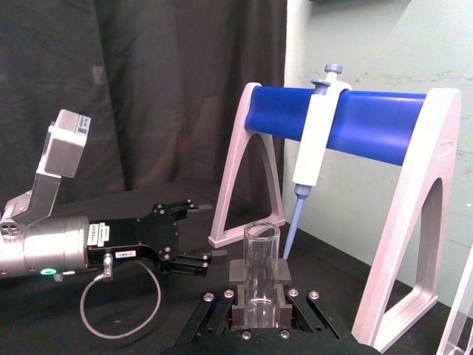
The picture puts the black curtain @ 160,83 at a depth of 72 centimeters.
